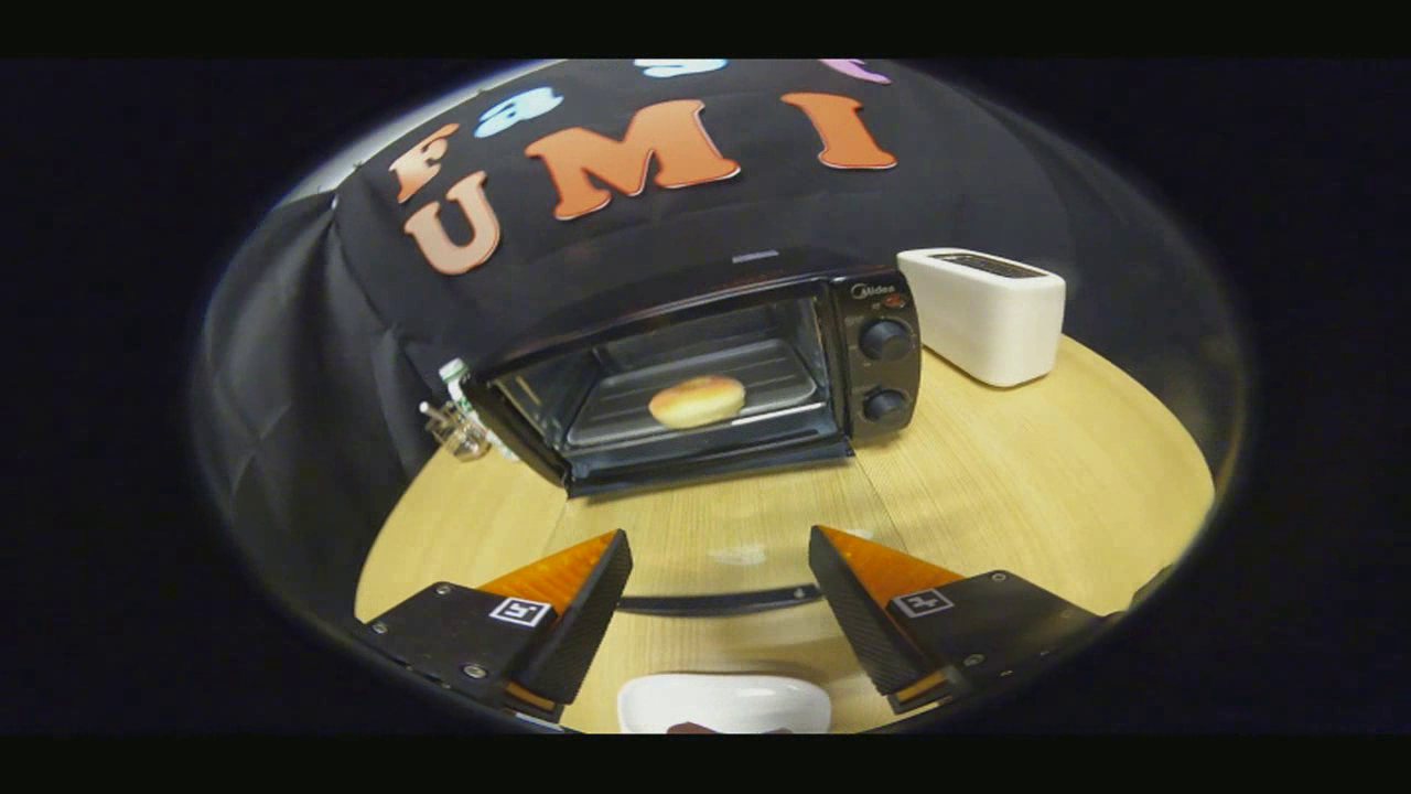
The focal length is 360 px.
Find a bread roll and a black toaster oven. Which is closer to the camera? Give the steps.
Bread roll: at (702, 400), depth ~ 28.2 cm
Black toaster oven: at (830, 323), depth ~ 22.9 cm
Compare the depths: 22.9 < 28.2
Answer: black toaster oven
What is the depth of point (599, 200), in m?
0.522
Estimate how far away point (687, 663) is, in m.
0.192
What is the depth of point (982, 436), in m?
0.274
